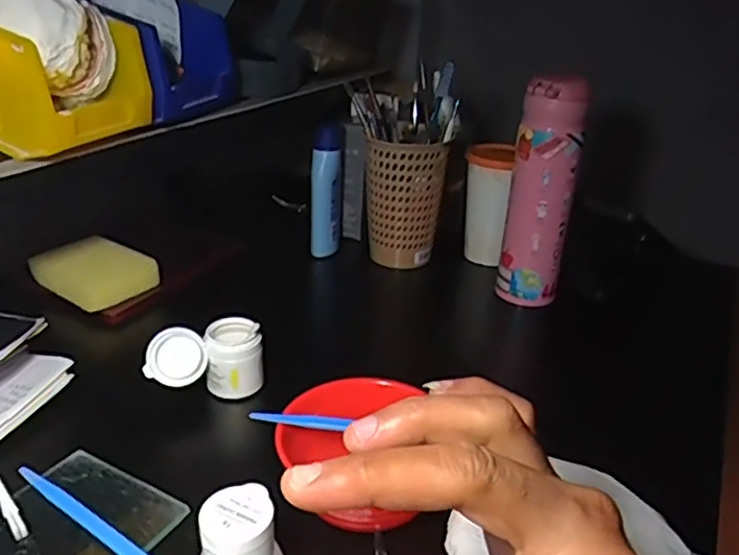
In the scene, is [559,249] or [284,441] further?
[559,249]

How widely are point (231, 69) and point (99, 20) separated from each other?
0.130 meters

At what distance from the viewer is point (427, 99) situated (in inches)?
28.60

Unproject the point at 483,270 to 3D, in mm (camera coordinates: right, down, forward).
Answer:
(131, -8, 752)

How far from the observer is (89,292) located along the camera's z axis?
0.604m

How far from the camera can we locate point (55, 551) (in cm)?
37.5

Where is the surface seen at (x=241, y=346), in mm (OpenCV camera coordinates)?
(-97, 53, 498)

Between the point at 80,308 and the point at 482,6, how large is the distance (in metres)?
0.824

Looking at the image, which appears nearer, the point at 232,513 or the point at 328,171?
the point at 232,513

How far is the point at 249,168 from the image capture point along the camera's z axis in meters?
0.859

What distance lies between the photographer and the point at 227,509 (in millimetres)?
331

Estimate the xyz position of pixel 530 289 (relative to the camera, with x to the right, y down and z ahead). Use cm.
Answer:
(16.2, 1.2, 65.7)

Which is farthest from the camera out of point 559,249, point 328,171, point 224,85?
point 328,171

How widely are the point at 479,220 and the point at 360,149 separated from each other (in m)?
0.157

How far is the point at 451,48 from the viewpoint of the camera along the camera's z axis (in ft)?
4.204

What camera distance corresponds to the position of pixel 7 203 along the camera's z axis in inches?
24.64

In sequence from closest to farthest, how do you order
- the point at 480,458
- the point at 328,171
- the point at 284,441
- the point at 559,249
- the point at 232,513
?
the point at 480,458
the point at 232,513
the point at 284,441
the point at 559,249
the point at 328,171

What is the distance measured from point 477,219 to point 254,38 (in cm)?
34.2

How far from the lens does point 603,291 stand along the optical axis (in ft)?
2.231

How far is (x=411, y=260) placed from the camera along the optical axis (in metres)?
0.730

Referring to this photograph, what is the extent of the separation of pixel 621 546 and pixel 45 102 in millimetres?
411

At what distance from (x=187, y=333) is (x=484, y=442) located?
13.08 inches

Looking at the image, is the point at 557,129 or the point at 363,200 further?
the point at 363,200
